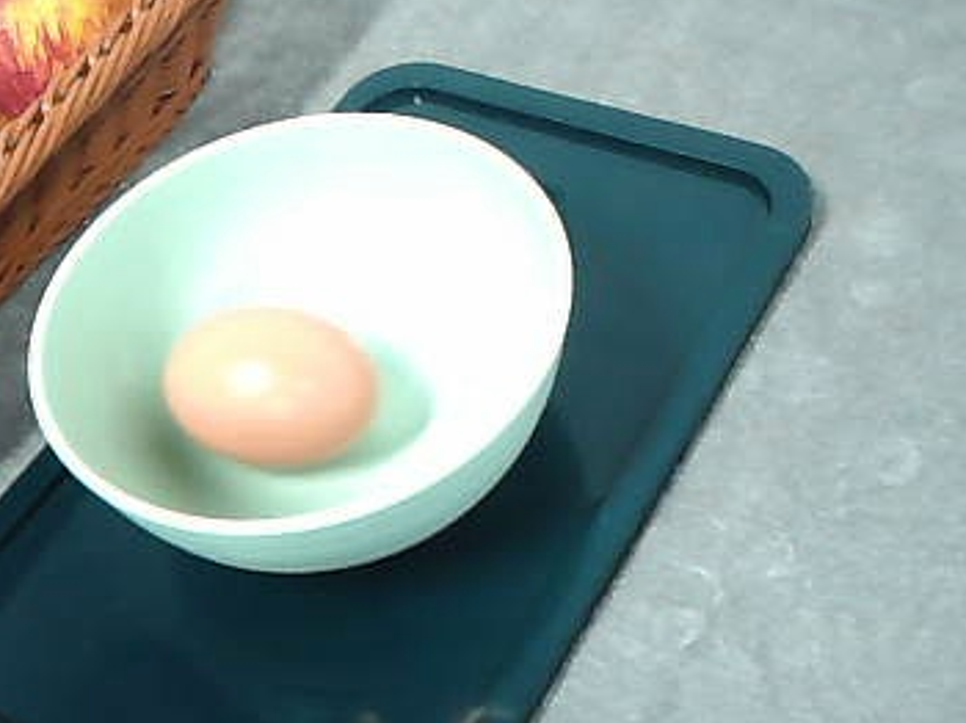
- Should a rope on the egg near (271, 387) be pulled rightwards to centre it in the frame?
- Yes
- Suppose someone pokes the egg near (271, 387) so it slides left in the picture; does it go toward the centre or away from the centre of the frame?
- Away from the centre
